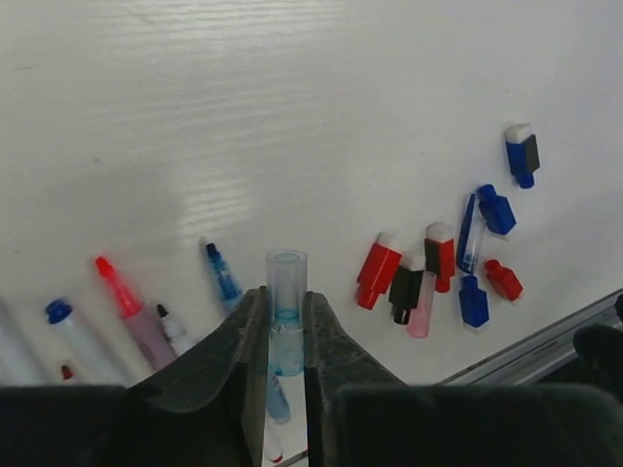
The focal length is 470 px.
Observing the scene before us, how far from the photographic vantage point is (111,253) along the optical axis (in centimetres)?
18.3

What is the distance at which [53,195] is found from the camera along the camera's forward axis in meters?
0.17

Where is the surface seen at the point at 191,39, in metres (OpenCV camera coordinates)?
(-0.045, -0.073, 0.178)

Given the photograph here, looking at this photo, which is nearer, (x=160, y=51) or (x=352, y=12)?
(x=160, y=51)

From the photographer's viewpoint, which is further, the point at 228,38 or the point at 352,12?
the point at 352,12

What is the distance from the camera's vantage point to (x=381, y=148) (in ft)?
0.78

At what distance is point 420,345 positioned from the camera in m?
0.29

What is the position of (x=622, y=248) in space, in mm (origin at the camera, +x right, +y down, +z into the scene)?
(259, 13, 394)

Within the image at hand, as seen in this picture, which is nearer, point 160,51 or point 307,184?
point 160,51

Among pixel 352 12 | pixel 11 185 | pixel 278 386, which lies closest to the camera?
pixel 11 185

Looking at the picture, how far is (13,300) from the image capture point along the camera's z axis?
16.9 cm

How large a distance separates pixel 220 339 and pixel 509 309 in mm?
284

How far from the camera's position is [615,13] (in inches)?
12.03

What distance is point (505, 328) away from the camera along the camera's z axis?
0.34 metres

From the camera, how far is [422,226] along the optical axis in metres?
0.27

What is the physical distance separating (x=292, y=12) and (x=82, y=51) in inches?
3.27

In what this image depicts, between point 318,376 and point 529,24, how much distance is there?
10.44 inches

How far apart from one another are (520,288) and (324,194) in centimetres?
16.4

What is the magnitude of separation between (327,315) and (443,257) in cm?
16.3

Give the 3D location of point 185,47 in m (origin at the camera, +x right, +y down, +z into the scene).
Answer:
(-0.047, -0.069, 0.178)

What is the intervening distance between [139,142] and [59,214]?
0.04m

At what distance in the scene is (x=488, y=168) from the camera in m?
0.28

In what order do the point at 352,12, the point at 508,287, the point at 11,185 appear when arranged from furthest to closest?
the point at 508,287, the point at 352,12, the point at 11,185
